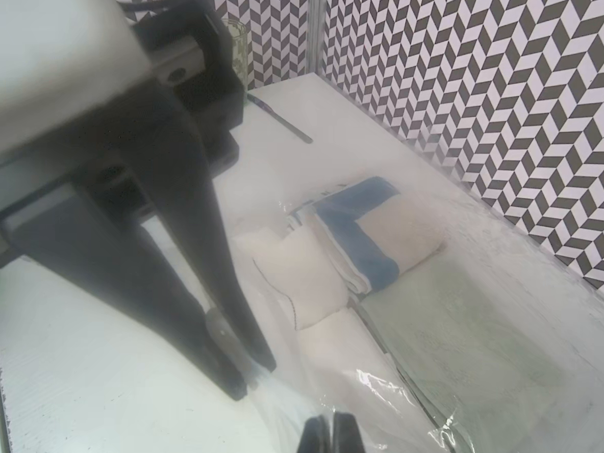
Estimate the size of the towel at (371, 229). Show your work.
Actual span ≈ 16.7 cm
Edges: (340, 190), (404, 271)
Span in the image = √((404 − 340)² + (271 − 190)²) = 103 px
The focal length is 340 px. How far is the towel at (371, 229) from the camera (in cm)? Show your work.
Distance = focal length × actual span ÷ span in the image = 340 × 16.7 ÷ 103 = 55.1 cm
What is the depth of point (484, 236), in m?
0.568
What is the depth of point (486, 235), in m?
0.569
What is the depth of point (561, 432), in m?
0.385
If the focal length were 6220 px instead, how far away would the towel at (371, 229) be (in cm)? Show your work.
Distance = focal length × actual span ÷ span in the image = 6220 × 16.7 ÷ 103 = 1008.5 cm
